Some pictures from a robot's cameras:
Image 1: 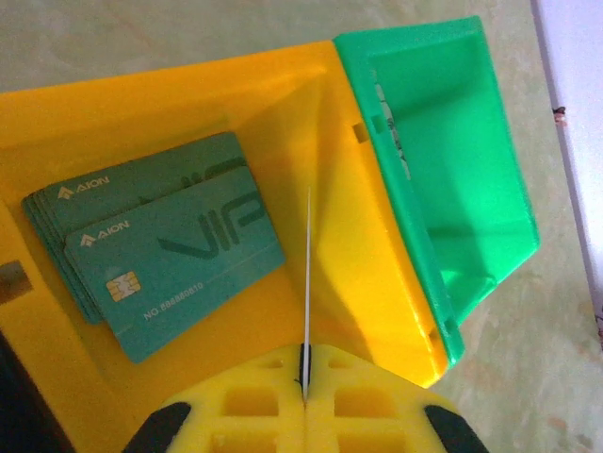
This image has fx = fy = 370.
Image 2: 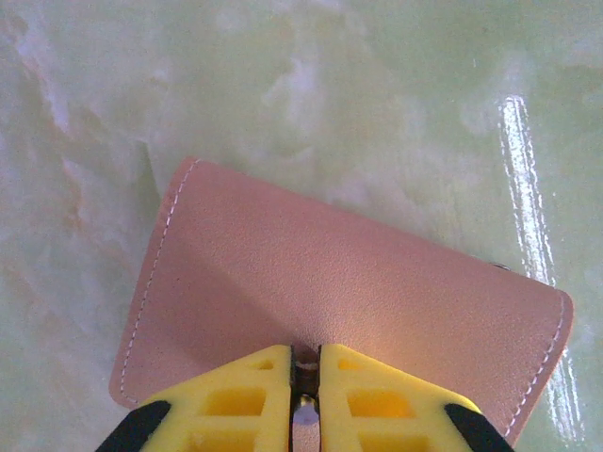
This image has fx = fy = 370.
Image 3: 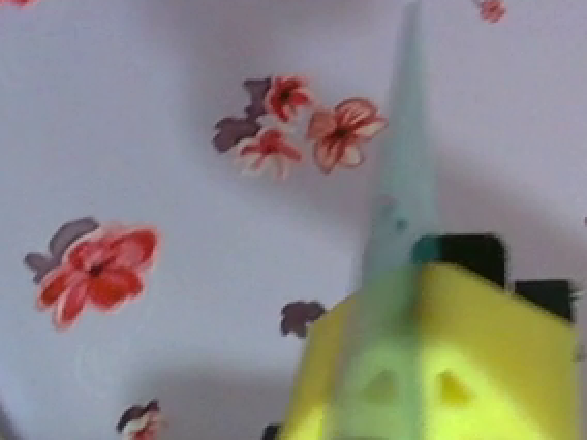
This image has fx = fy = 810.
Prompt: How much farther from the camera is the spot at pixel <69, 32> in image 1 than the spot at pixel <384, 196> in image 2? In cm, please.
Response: 4.1

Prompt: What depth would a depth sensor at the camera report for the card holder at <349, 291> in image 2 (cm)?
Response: 9.9

